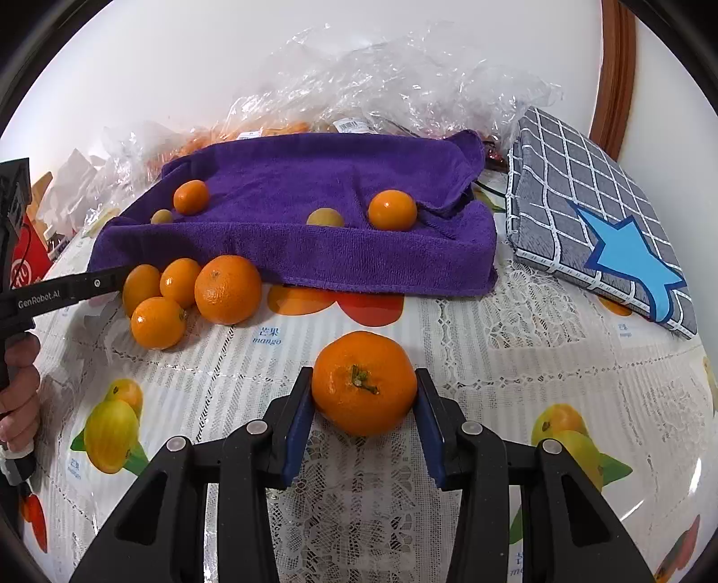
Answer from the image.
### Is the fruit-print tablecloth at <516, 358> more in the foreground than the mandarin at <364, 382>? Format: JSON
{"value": false}

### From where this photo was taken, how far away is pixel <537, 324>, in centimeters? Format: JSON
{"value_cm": 14.6}

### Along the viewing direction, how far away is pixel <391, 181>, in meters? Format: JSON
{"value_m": 0.254}

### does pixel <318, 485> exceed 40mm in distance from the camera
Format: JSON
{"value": true}

